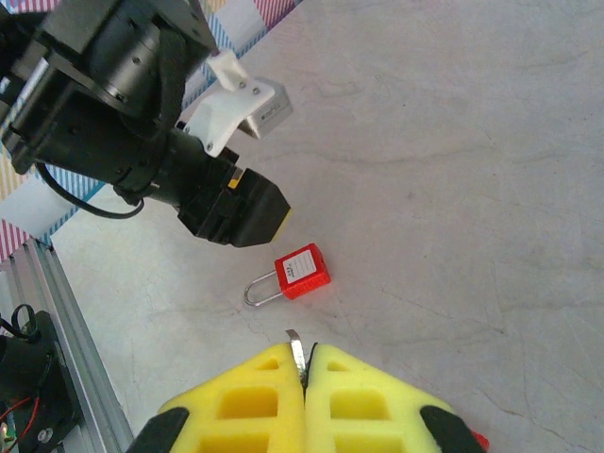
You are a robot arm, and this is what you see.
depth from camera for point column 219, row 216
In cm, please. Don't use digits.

Twenty-eight centimetres

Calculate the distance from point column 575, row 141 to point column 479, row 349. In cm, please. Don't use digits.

Twenty-one centimetres

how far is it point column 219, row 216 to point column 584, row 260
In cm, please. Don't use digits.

Twenty-seven centimetres

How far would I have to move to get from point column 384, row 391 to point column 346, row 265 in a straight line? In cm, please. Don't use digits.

Twenty-nine centimetres

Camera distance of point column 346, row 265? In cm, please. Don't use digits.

Thirty-six centimetres

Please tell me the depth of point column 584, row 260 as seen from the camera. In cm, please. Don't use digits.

Twenty-seven centimetres

